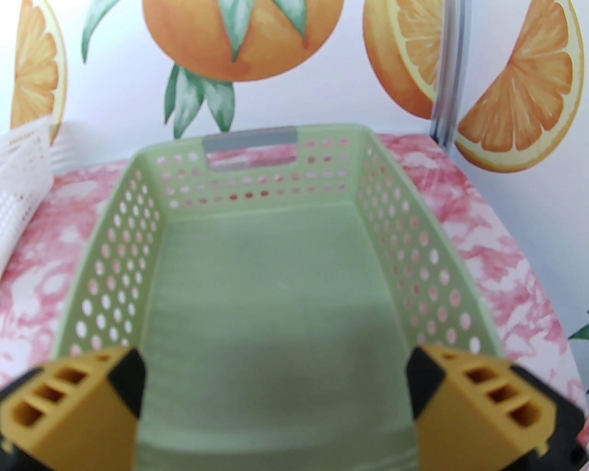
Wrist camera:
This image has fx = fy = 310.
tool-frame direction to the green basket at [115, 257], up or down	down
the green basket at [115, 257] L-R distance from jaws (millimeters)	112 left
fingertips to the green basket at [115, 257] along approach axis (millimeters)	98
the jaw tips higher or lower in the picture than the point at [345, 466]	higher
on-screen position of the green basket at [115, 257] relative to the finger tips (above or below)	above
